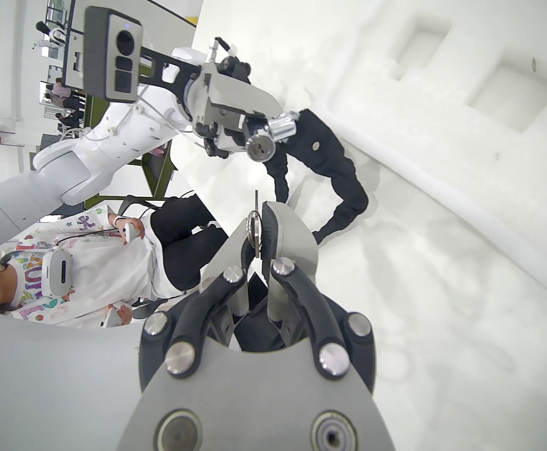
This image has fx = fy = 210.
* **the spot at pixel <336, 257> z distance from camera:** 29 cm.
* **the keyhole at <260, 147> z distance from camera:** 15 cm.
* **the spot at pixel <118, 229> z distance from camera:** 82 cm.
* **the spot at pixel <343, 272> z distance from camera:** 29 cm.
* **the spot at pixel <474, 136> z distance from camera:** 16 cm.
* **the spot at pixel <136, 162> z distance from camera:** 127 cm.
